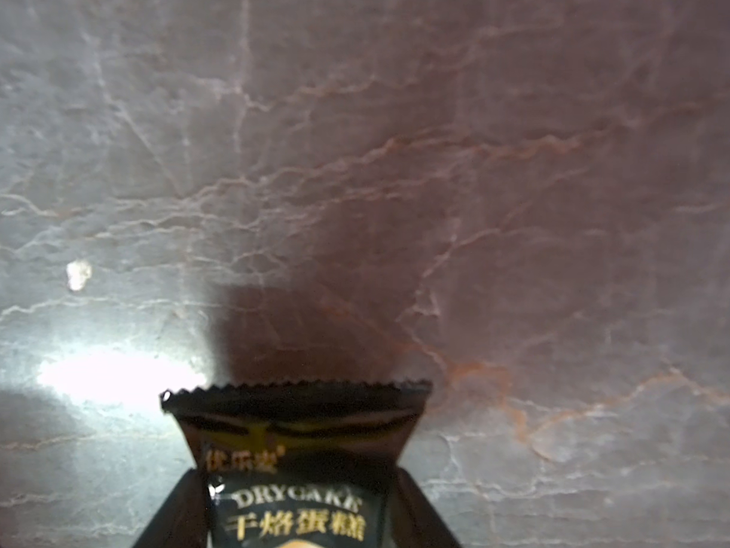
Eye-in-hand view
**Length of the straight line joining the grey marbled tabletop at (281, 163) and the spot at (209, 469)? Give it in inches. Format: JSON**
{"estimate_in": 2.5}

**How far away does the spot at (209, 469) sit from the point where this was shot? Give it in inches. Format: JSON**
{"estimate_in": 3.4}

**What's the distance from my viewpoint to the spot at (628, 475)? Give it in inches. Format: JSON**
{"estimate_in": 5.0}

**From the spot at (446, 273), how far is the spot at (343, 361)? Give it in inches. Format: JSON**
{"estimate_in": 1.2}

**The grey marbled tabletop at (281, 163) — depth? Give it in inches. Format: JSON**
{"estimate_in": 3.2}

